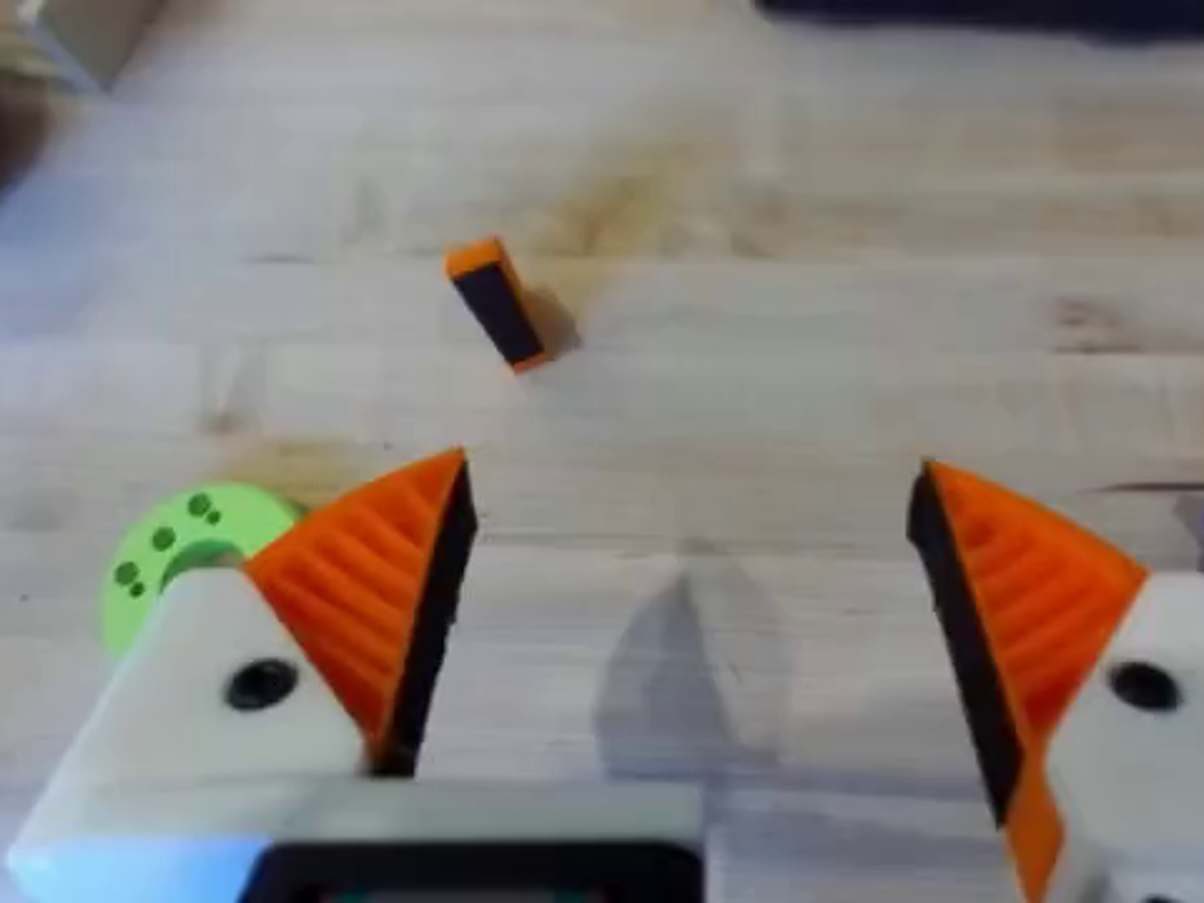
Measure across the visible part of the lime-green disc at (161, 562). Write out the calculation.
True span ≈ 7.8 cm
Edges: (102, 607), (262, 487)
Span in pixels = √((262 - 102)² + (607 - 487)²) = 200 px
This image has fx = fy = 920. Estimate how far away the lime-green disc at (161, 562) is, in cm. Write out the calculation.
Distance = focal length × true span / span in pixels = 920 × 7.8 / 200 = 35.9 cm
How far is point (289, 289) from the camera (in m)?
0.431
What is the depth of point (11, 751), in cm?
37.1
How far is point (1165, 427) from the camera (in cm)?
37.5
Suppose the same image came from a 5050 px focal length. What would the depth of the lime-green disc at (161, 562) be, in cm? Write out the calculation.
Distance = focal length × true span / span in pixels = 5050 × 7.8 / 200 = 196.9 cm
